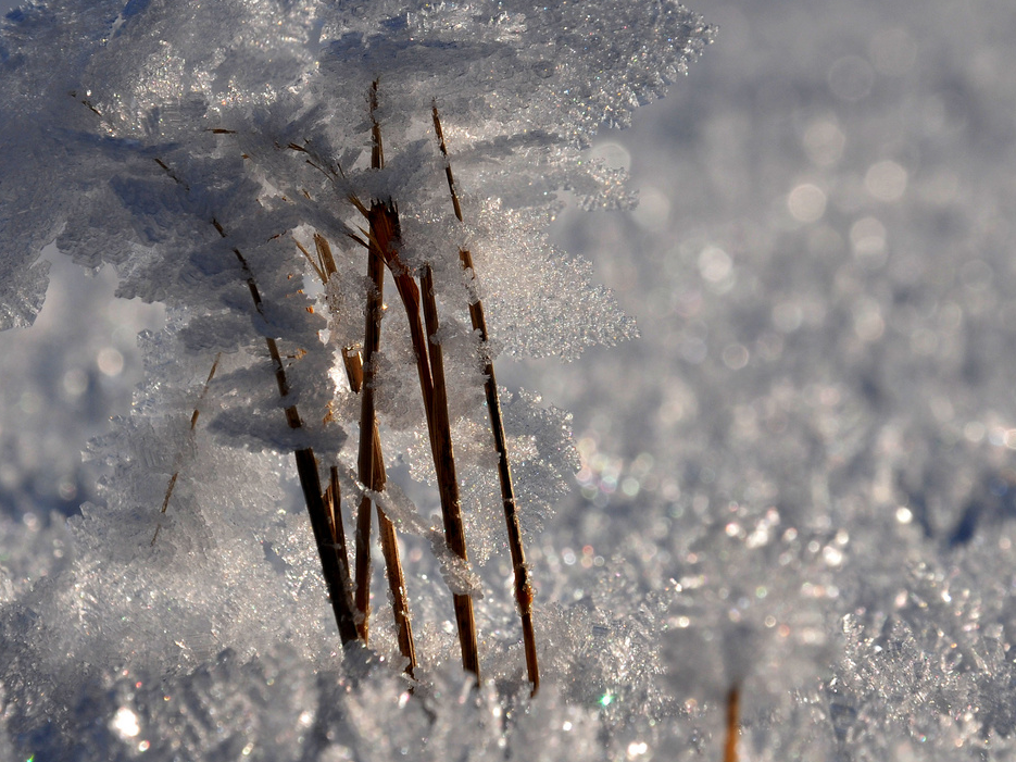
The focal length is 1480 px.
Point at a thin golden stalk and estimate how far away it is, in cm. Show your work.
Position in the image: (493, 426)
Opposite edges: (436, 108), (536, 691)
Size in pixels = sqrt((536 - 436)^2 + (691 - 108)^2) = 592 px
True size ≈ 5.0 cm
Depth = focal length * true size / size in pixels = 1480 * 5.0 / 592 = 12.5 cm
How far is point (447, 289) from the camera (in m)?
0.122
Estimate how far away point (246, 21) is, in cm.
12.1
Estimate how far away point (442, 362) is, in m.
0.122
